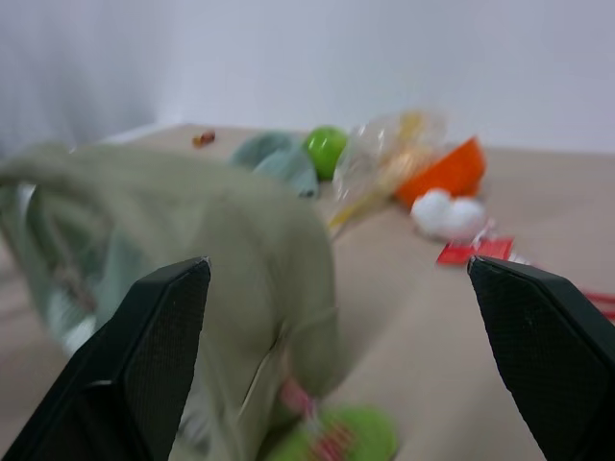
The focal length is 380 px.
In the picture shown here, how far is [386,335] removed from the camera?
0.264 metres

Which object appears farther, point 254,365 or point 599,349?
point 254,365

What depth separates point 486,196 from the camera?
1.385ft

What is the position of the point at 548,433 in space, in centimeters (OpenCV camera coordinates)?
(4.7, 3.9, 7.2)

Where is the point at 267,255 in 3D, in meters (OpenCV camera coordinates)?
(-0.017, 0.012, 0.176)

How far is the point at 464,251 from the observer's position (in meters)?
0.337

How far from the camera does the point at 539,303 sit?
2.87 inches

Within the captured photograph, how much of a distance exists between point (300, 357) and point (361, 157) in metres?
0.246

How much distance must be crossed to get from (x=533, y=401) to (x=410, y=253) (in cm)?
28.0

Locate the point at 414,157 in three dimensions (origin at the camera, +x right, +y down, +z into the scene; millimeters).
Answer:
(120, -80, 411)

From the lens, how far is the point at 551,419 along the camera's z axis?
0.232 feet

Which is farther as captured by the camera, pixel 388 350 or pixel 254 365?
pixel 388 350

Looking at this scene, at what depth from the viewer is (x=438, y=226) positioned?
361 mm

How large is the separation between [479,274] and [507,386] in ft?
0.089

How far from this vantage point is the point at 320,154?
0.524 meters

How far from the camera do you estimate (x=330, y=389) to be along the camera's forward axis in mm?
231

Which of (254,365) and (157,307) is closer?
(157,307)

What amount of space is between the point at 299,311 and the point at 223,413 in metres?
0.065

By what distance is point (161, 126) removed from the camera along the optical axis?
0.929m

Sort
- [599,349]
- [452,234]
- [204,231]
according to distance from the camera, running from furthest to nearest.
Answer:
[452,234], [204,231], [599,349]

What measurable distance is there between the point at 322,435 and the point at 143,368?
0.564 ft

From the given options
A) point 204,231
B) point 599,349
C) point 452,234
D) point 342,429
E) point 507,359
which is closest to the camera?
point 599,349

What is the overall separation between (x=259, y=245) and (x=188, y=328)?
0.297ft
